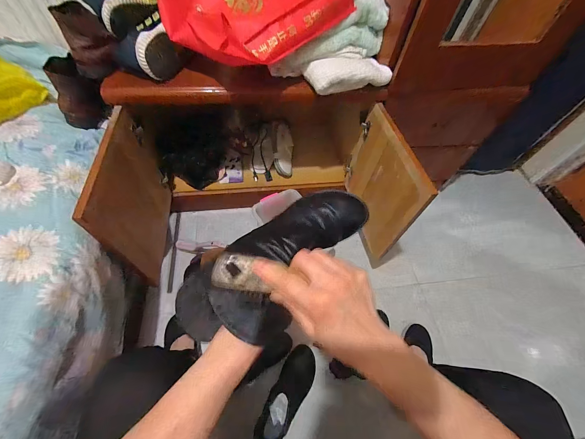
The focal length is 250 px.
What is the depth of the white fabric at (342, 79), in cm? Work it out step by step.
Edges: (306, 80), (388, 67)
Actual size ≈ 20.5 cm
Size in the image = √((388 - 306)² + (80 - 67)²) = 83 px
Depth = focal length · actual size / size in the image = 250 · 20.5 / 83 = 61.7 cm
